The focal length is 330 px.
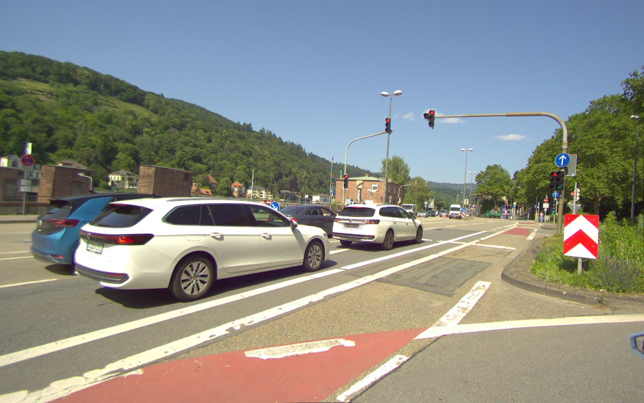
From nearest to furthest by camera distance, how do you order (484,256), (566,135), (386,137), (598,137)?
(484,256)
(386,137)
(598,137)
(566,135)

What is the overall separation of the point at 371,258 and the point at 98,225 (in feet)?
20.0

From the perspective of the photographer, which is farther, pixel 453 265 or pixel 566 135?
pixel 566 135

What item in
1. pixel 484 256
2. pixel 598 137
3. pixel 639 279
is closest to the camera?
pixel 639 279

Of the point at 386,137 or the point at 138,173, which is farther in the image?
the point at 138,173

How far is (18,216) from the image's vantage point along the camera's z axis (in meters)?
16.4

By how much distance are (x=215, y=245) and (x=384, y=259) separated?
4749 mm

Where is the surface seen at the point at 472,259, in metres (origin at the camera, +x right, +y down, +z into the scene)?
(4.03, 1.46, 9.03)

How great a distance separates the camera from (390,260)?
8.36 m

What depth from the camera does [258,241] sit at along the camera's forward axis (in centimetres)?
583

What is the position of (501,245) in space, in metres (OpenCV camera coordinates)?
(6.91, 1.55, 12.88)

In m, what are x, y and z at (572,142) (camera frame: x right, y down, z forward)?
(44.69, -10.70, 59.54)

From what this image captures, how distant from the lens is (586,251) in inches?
235

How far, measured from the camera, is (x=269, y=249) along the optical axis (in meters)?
6.03

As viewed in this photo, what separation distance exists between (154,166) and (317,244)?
8097 centimetres

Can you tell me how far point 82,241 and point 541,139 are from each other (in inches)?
3213

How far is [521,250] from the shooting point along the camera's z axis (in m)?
10.1

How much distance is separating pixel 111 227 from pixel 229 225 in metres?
1.67

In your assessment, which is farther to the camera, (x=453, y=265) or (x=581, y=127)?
(x=581, y=127)

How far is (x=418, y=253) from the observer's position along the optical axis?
32.2ft

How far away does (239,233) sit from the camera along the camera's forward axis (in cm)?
552

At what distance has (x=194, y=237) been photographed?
485 cm

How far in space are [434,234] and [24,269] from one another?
583 inches
